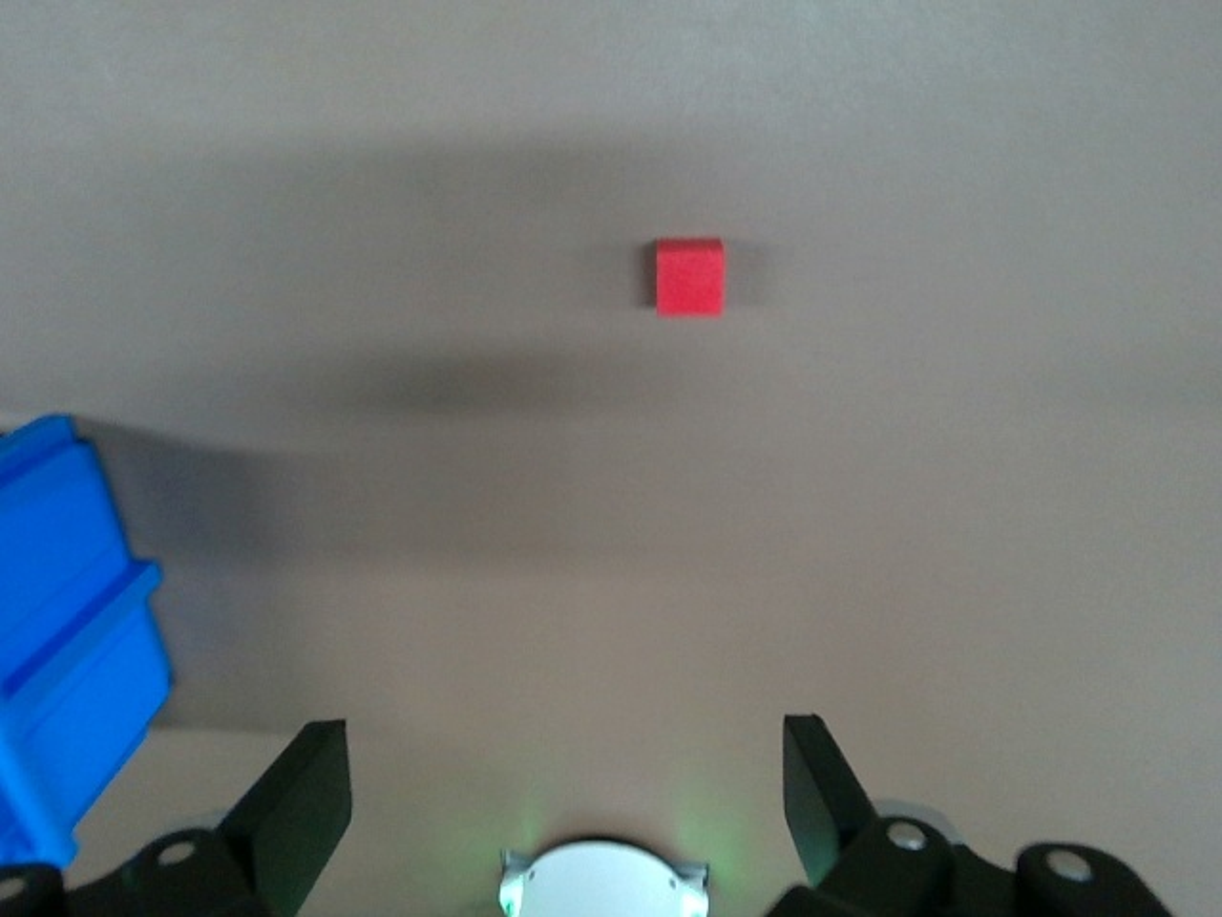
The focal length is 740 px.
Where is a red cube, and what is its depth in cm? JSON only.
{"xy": [690, 276], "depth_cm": 38.2}
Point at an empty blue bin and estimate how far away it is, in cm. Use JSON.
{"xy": [67, 612], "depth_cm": 47.7}
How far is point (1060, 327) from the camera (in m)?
0.410
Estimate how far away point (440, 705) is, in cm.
58.8
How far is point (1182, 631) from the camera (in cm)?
49.7
